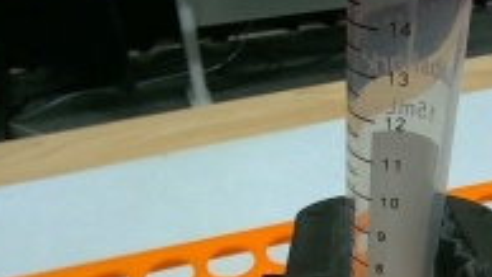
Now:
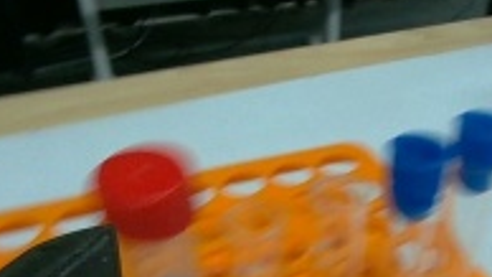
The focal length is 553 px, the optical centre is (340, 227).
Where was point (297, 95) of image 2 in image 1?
hidden
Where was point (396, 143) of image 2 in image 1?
out of view
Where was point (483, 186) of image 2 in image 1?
out of view
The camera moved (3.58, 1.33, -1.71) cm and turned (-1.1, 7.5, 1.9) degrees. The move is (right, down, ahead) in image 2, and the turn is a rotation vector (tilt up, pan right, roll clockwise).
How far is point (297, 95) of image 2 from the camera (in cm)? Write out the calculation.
Same point in image 1: hidden, so can't triangulate
Depth ≈ 40.7 cm
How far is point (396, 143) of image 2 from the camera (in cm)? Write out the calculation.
Same point in image 1: out of view, so can't triangulate
Depth ≈ 14.2 cm
